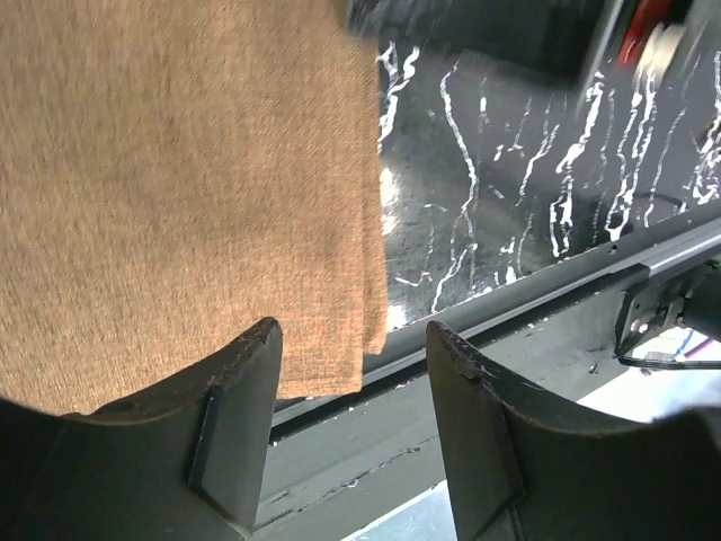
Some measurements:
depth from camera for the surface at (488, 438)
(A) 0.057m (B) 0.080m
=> (B)
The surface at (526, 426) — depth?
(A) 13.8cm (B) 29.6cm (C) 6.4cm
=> (C)
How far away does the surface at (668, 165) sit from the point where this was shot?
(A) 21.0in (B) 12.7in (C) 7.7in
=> (B)
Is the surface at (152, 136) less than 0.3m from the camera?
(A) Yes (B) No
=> (A)
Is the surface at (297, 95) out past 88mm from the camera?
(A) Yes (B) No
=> (A)
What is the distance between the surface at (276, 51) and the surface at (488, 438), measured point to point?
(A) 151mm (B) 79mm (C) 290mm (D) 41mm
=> (A)
